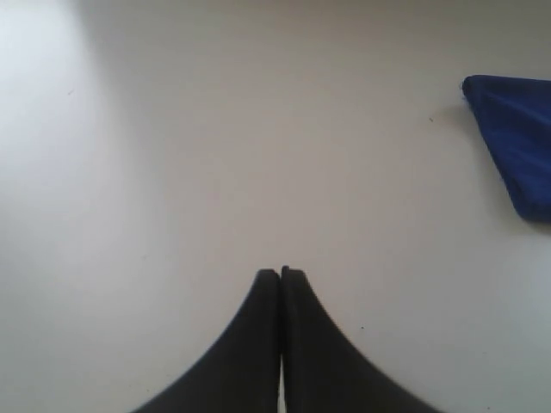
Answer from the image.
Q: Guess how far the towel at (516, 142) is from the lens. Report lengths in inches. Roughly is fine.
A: 14 in
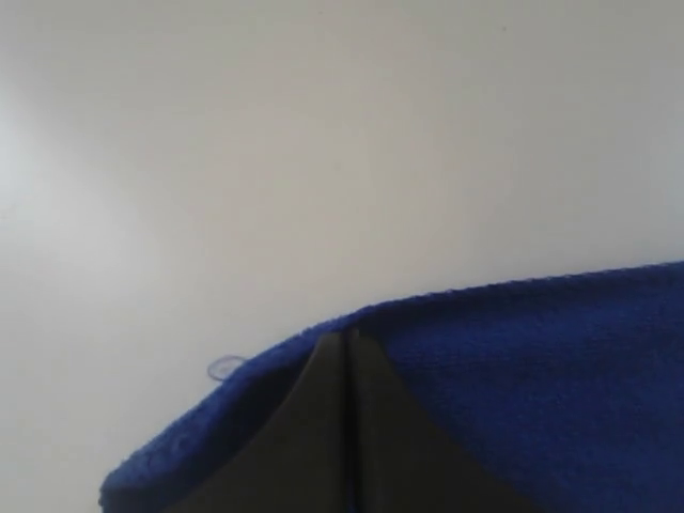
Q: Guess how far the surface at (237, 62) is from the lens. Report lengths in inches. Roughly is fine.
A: 7 in
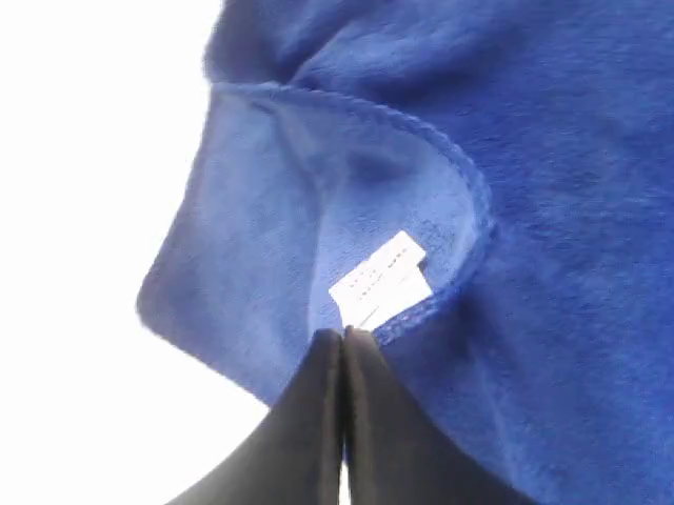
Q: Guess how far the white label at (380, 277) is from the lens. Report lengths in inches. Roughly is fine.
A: 7 in
